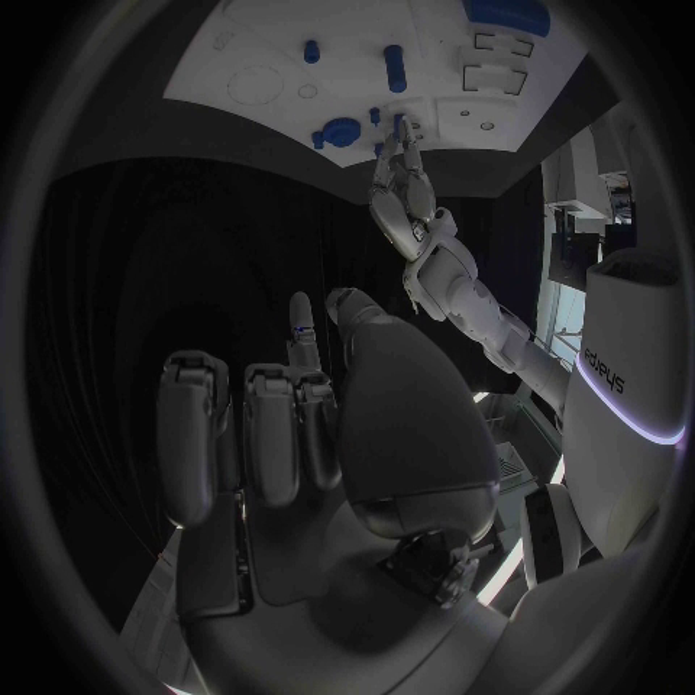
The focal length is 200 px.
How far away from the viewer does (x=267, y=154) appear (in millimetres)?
282

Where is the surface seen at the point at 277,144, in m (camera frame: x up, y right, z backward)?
(0.285, -0.116, -0.257)

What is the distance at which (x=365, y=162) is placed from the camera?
1.257 ft

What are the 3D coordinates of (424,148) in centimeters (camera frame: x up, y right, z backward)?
(31.9, 16.3, -29.2)

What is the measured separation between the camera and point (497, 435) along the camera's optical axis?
231.1 centimetres

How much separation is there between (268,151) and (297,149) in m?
0.055

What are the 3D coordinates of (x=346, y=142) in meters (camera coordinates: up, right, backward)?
(0.267, 0.005, -0.250)

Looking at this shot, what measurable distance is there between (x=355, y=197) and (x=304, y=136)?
1.583 feet

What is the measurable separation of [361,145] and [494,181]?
41.8 cm

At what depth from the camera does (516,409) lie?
2.198 metres

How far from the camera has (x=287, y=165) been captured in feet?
1.144

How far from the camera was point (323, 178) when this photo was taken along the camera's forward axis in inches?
18.11

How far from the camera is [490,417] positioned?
2.447m

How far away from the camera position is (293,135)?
23.8cm

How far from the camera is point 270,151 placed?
0.275m
